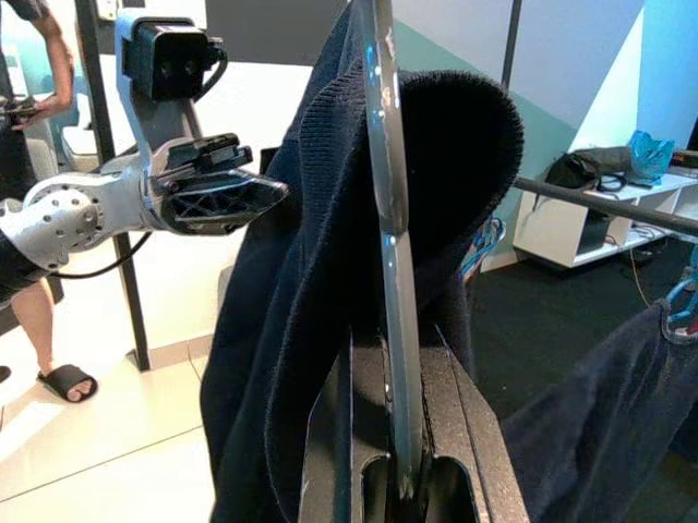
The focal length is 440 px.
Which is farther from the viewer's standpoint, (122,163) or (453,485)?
(122,163)

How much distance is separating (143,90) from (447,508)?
0.317 m

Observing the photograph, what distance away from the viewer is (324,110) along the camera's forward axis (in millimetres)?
90

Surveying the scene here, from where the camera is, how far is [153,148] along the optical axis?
312 millimetres

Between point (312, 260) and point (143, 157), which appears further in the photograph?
point (143, 157)

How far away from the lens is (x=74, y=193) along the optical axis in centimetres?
32.6

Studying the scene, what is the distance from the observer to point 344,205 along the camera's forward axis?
80 mm

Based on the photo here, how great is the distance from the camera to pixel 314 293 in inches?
3.33

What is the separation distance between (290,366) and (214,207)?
219 mm

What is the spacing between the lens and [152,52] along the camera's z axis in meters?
0.282

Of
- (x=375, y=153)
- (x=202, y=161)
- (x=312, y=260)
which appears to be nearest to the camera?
(x=375, y=153)

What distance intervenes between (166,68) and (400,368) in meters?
0.296

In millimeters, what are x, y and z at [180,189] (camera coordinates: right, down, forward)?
(-113, -46, 299)

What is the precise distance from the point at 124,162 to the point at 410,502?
34.7 centimetres

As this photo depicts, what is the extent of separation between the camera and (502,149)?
0.241ft

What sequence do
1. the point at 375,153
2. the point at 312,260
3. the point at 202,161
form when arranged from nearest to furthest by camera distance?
1. the point at 375,153
2. the point at 312,260
3. the point at 202,161

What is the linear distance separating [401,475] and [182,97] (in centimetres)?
31.3

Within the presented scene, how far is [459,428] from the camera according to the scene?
0.218 ft

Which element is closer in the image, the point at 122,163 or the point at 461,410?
the point at 461,410

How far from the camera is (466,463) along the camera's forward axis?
0.062 metres

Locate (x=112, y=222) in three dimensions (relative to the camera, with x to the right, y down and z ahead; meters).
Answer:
(-0.178, -0.026, 0.335)

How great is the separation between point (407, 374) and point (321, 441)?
17 mm

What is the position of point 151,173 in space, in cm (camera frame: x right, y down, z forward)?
(-13.4, -5.7, 30.2)
